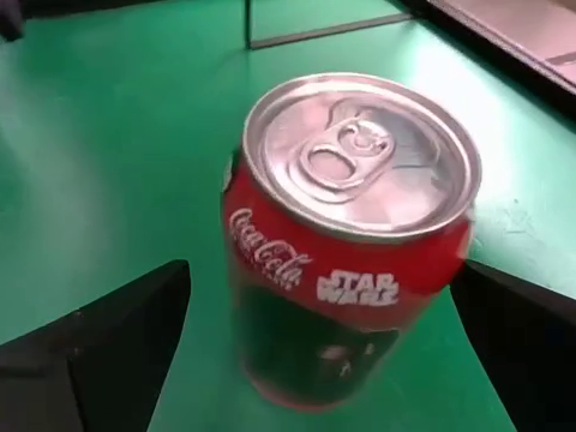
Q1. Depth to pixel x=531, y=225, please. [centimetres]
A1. Pixel x=531, y=225 sits about 23.9 cm away.

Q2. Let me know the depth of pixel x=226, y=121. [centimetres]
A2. About 27.7 cm.

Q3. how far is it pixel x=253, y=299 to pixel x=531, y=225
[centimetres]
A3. 21.2 cm

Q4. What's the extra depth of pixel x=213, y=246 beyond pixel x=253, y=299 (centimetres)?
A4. 11.2 cm behind.

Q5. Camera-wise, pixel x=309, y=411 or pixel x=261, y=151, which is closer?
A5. Going with pixel x=261, y=151.

